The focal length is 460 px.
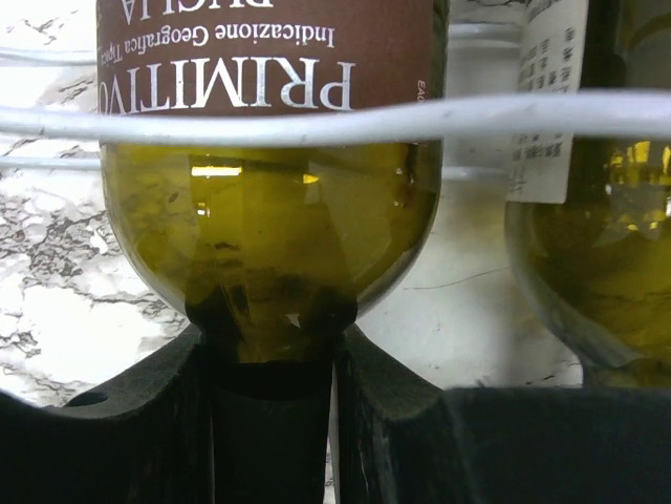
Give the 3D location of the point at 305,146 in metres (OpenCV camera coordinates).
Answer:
(-0.005, -0.017, 0.075)

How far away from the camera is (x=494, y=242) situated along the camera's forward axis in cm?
15.9

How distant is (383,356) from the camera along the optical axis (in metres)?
0.10

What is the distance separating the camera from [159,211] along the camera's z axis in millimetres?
83

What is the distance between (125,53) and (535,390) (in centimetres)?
8.4

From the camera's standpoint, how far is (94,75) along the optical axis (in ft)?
0.56

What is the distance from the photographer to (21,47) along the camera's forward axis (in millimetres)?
171

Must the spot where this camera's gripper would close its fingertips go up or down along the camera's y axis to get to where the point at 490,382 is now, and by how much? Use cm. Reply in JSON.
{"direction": "down", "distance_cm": 2.6}

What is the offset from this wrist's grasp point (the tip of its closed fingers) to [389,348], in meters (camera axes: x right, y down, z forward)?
(0.038, 0.015, 0.019)

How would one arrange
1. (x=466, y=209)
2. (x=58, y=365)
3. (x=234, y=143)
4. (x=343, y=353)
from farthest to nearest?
(x=58, y=365) > (x=466, y=209) > (x=343, y=353) > (x=234, y=143)

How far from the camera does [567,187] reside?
0.314 feet

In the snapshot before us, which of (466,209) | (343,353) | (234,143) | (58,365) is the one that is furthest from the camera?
(58,365)

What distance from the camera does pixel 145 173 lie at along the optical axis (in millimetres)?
82

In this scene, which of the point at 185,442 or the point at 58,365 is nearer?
the point at 185,442

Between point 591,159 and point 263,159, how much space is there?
6.4cm

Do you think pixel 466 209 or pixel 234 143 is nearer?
pixel 234 143

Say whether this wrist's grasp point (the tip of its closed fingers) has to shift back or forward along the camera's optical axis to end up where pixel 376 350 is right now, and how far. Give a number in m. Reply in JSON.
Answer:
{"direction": "back", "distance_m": 0.045}

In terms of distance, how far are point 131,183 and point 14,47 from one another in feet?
0.47

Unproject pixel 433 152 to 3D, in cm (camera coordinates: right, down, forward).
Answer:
(2.0, -2.0, 9.6)

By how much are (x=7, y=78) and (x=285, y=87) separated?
0.16 metres

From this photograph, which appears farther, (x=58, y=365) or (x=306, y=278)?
(x=58, y=365)

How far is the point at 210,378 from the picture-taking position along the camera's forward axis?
0.347ft

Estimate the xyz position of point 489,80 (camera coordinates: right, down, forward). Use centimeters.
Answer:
(5.0, -5.6, 15.4)

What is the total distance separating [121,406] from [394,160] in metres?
0.06

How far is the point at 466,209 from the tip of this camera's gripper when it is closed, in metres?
0.07

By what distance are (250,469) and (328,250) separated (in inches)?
2.36

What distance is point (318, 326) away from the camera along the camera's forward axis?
9.8cm
